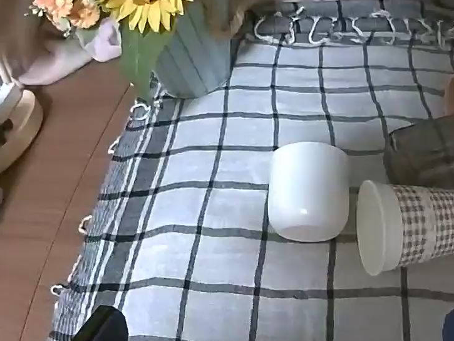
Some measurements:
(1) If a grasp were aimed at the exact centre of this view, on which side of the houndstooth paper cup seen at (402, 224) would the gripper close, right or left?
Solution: Left.
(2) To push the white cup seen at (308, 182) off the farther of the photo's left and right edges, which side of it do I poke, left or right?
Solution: Right.
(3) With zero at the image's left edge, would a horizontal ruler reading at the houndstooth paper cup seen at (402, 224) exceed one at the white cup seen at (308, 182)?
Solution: Yes.
